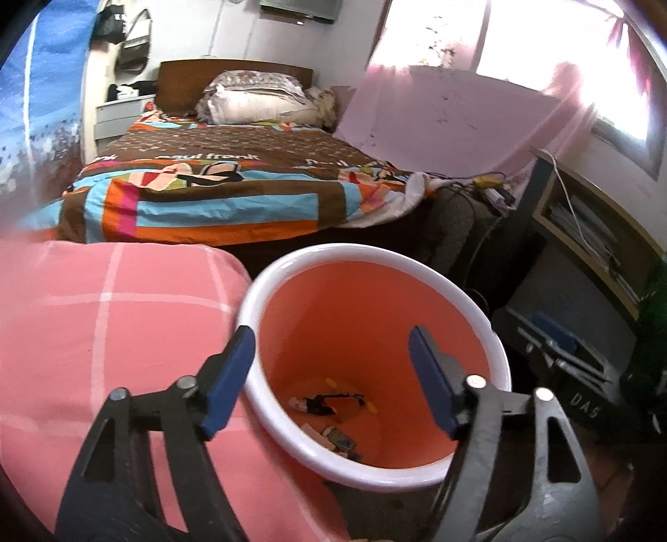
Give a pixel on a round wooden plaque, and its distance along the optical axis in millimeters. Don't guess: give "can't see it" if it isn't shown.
can't see it

Which is closer: the point at (x=349, y=149), the point at (x=192, y=418)?
The point at (x=192, y=418) is nearer.

Check whether the camera can see a colourful quilt. Yes or no?
Yes

Tell me how far into the scene the point at (x=289, y=377) sits, measured from the camera.
Its depth is about 398 mm.

